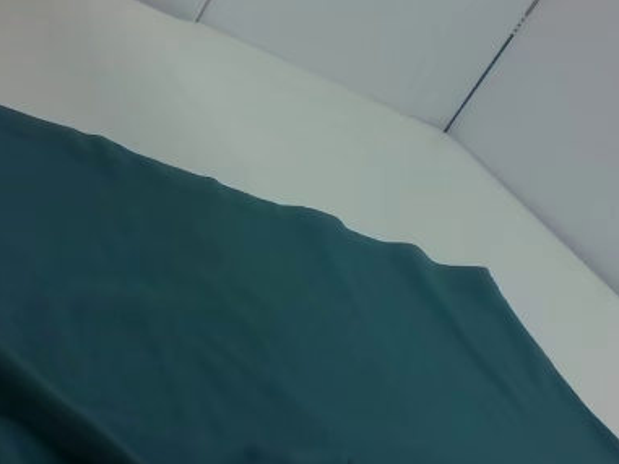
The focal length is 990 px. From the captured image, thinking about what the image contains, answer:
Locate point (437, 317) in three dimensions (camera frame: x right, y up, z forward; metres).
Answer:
(0.085, -0.057, 0.670)

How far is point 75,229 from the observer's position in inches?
19.13

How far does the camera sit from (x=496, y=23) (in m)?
1.173

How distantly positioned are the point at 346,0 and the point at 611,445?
22.88 inches

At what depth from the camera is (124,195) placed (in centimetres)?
54.9

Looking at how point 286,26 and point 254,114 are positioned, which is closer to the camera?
point 254,114

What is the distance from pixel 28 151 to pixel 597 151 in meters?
0.724

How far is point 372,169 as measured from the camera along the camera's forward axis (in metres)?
0.900

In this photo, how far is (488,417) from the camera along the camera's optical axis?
1.906 feet

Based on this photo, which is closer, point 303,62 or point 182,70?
point 182,70

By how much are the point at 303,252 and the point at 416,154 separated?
1.464 ft

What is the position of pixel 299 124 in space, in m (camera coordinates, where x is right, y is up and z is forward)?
(-0.009, 0.097, 0.887)

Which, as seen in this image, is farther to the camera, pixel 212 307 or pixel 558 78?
pixel 558 78

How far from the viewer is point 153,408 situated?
399 millimetres

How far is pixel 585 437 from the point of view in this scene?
63.8cm

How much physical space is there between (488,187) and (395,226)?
343 millimetres

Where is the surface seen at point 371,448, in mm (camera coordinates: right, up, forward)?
(29, -103, 472)

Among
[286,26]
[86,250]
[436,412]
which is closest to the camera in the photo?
[86,250]

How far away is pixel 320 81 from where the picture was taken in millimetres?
1081

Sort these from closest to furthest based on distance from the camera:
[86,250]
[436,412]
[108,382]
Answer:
[108,382]
[86,250]
[436,412]

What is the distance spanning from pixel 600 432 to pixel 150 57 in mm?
444

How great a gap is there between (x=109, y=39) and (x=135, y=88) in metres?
0.086

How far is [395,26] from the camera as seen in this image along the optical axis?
3.637 feet
